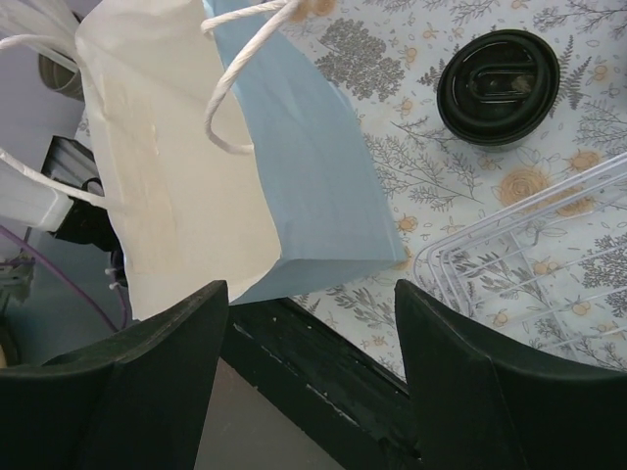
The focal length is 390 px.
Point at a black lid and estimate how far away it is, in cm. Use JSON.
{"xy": [500, 83], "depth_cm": 29.2}
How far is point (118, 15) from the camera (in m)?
0.270
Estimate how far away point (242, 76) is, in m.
0.215
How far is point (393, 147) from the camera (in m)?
0.437
